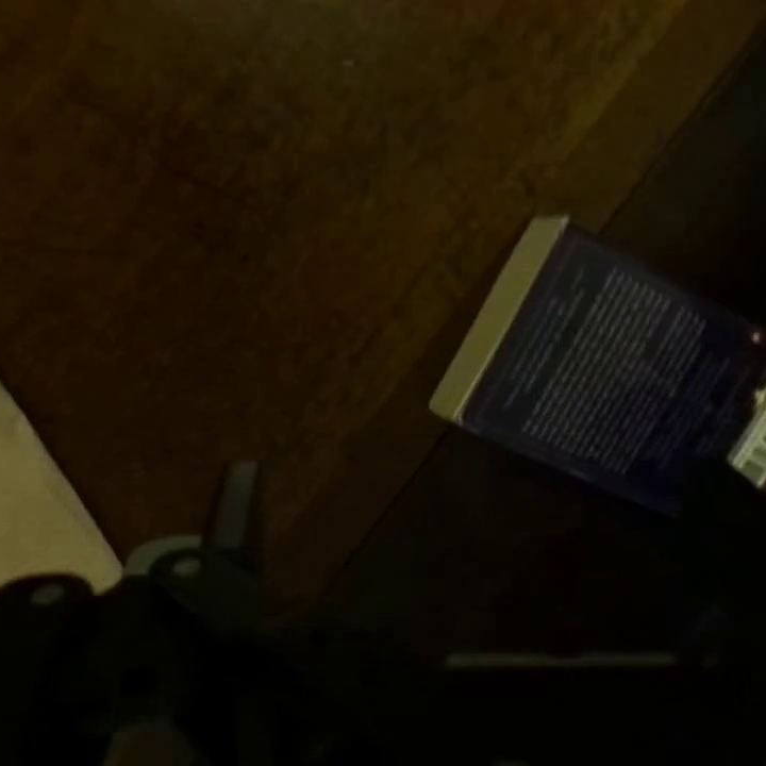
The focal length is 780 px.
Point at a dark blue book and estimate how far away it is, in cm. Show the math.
Location: (613, 362)
Opposite edges: (579, 479), (684, 290)
Span in pixels = sqrt((684 - 579)**2 + (479 - 290)**2) = 216 px
Actual span ~ 10.0 cm
Depth = focal length * actual span / span in pixels = 780 * 10.0 / 216 = 36.1 cm
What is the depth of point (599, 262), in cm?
34.0
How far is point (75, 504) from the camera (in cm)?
36.0
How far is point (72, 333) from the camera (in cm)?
33.9
